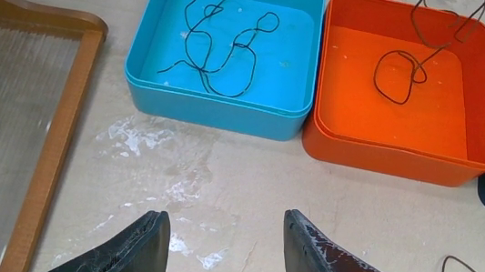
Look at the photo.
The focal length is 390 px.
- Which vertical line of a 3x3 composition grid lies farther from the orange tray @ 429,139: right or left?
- left
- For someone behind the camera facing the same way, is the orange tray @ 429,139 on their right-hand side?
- yes
